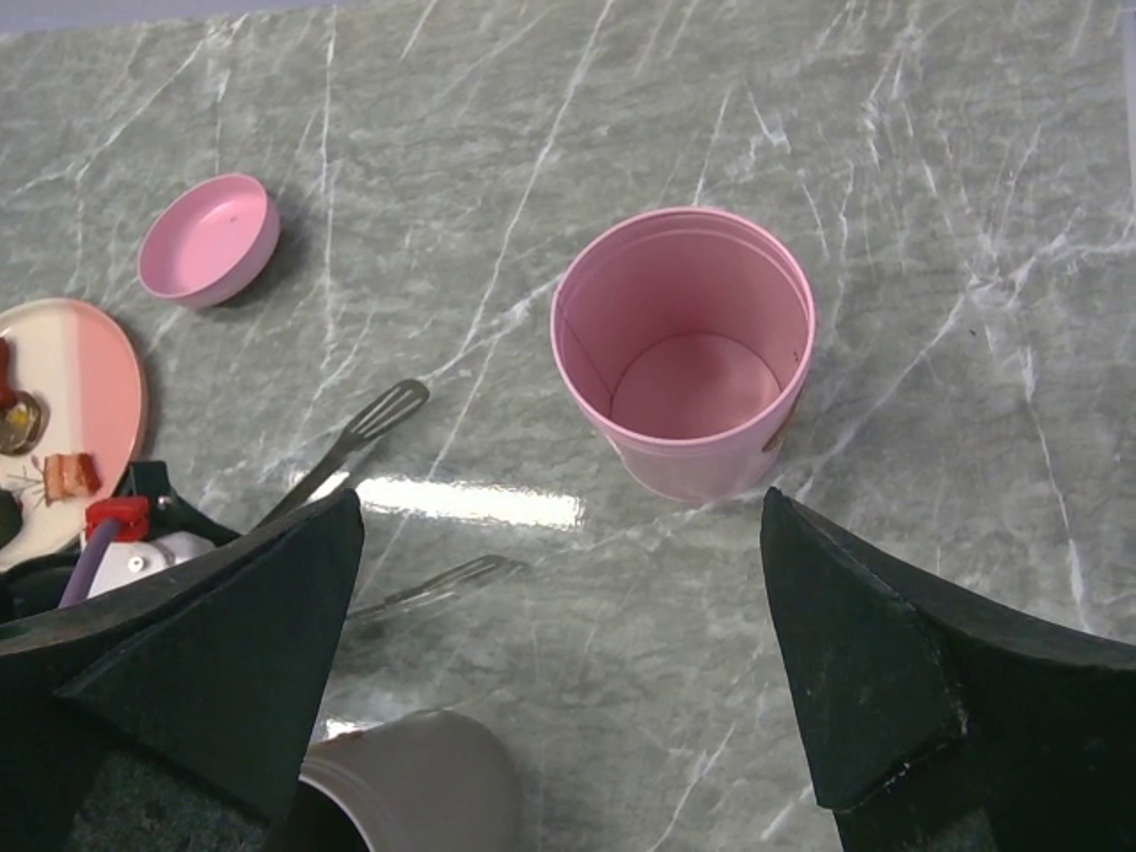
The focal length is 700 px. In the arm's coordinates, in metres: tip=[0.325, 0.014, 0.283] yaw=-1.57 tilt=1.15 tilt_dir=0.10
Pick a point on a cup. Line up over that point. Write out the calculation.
Cup: at (684, 315)
Spot straight below the gripper: (680, 576)
Offset right in the image: about 0.011 m
Offset up in the image: about 0.146 m
Image right, in the arm's axes = (cos(yaw), sin(yaw)) = (cos(-1.57), sin(-1.57)) = (0.001, -1.000)
Image up, in the arm's axes = (-sin(yaw), cos(yaw)) = (1.000, 0.001)
Move = offset right * image right + offset up * image up = 0.011 * (0.001, -1.000) + 0.146 * (1.000, 0.001) = (0.146, -0.011) m
New position = tip + move = (0.325, 0.014) + (0.146, -0.011) = (0.471, 0.003) m
Length of the move = sqrt(0.146^2 + (-0.011)^2) = 0.146 m
Lined up already (within 0.02 m)? 0.146 >= 0.02, so no
